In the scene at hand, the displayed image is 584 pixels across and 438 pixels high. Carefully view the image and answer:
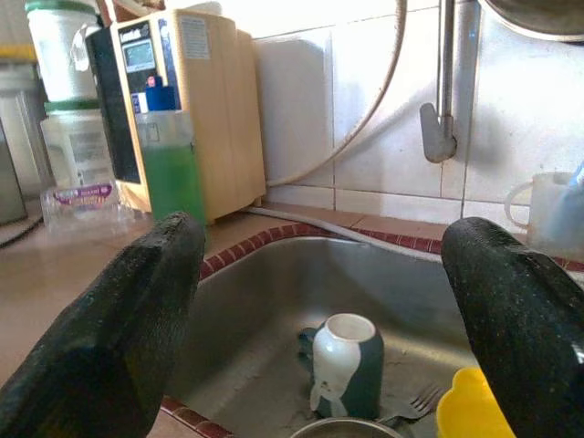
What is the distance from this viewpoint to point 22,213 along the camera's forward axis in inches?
25.65

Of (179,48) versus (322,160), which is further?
(322,160)

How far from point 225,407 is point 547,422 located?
1.354ft

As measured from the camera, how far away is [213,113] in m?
0.498

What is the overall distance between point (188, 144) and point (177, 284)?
358 millimetres

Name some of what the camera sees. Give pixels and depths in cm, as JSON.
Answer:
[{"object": "mug", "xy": [348, 366], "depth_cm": 37.2}, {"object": "fork", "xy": [411, 411], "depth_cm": 39.6}]

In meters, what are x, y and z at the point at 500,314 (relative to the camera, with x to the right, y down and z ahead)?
(0.041, 0.020, 0.073)

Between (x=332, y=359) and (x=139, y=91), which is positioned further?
(x=139, y=91)

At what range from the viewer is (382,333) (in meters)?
0.488

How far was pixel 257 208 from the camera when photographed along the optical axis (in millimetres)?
594

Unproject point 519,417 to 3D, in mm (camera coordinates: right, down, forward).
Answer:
(42, 38, 68)

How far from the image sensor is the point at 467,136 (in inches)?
18.27

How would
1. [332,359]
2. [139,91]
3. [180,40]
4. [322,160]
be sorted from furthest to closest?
[322,160] > [139,91] > [180,40] > [332,359]

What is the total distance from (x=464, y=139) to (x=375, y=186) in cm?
13.7

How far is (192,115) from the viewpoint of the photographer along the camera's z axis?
468 millimetres

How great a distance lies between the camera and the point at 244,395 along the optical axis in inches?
17.00

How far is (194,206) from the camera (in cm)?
43.2

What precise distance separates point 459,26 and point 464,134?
0.416 feet
